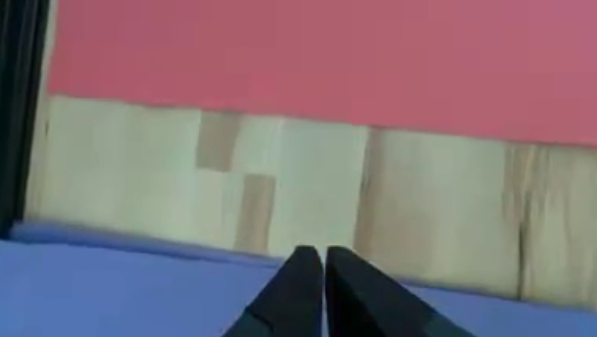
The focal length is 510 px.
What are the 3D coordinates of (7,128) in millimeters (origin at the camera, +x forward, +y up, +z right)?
(277, 22, -162)

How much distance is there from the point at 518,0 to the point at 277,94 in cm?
12.7

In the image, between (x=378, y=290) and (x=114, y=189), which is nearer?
(x=378, y=290)

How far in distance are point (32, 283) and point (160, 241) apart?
2.82 inches

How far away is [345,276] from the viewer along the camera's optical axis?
87 mm

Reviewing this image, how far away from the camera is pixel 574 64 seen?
24.9 centimetres

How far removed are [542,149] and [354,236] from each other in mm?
99

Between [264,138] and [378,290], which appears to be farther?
[264,138]

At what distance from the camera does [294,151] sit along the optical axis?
0.265 meters

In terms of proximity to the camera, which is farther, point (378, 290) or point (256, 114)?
point (256, 114)

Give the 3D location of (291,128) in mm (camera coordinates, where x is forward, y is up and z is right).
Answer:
(266, 20, -4)

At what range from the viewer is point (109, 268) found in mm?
265

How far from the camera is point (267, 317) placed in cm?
7.0

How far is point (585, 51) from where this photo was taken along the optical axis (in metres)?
0.249

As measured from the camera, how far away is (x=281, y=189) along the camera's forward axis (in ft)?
0.869

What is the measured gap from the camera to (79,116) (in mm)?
282

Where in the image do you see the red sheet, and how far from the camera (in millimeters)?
[356,5], 265 millimeters

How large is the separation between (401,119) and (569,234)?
0.096 m
